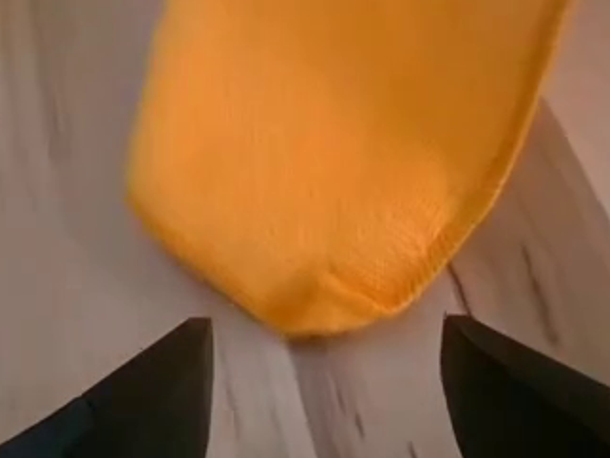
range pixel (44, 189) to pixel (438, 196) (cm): 11.4
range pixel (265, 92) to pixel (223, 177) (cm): 2.2
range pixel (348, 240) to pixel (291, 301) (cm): 1.9
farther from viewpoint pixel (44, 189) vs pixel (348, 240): pixel (44, 189)
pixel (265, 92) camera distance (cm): 14.6
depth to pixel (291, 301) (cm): 14.4
